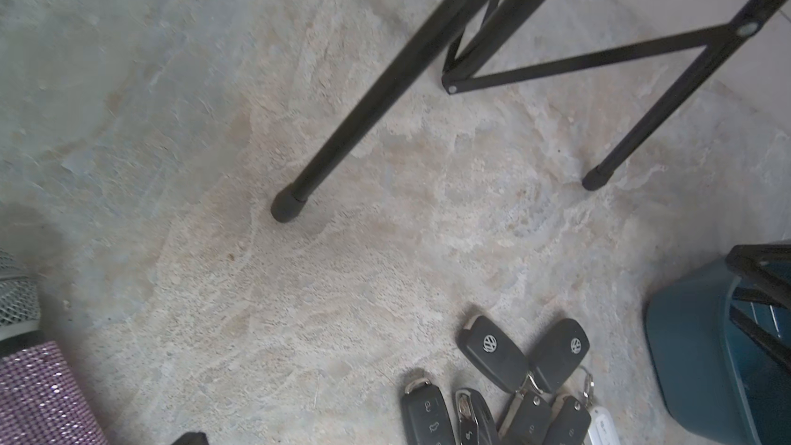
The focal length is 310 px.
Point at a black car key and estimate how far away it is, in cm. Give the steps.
Position in the image: (425, 414)
Endpoints: (407, 439), (451, 427)
Size in the image = sqrt((451 - 407)^2 + (439 - 427)^2) = 46 px
Actual size: about 3.4 cm
Distance from the camera = focal length * actual size / size in the image = 310 * 3.4 / 46 = 22.9 cm
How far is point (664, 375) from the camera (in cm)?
30.6
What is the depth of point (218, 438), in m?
0.193
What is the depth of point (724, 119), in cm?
38.8
